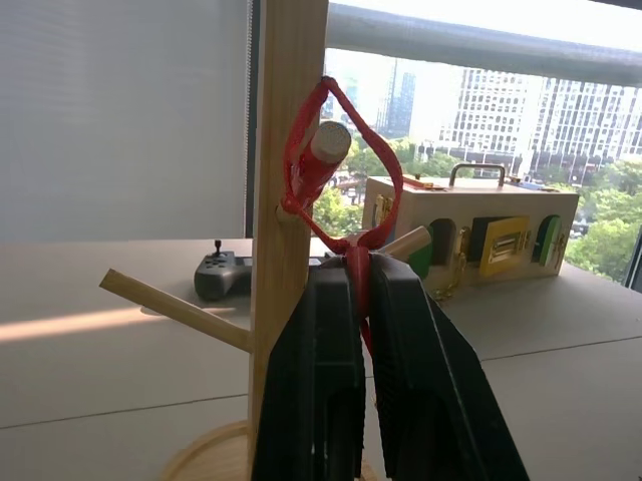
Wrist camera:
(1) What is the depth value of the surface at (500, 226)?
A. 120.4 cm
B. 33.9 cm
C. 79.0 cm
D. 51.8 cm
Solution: D. 51.8 cm
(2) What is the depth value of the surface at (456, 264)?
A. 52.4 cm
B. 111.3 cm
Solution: A. 52.4 cm
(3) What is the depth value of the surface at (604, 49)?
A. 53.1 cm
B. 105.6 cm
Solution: B. 105.6 cm
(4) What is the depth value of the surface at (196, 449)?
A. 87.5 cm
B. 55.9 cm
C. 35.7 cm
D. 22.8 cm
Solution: D. 22.8 cm
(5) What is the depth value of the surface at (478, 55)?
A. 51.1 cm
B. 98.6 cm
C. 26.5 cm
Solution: B. 98.6 cm
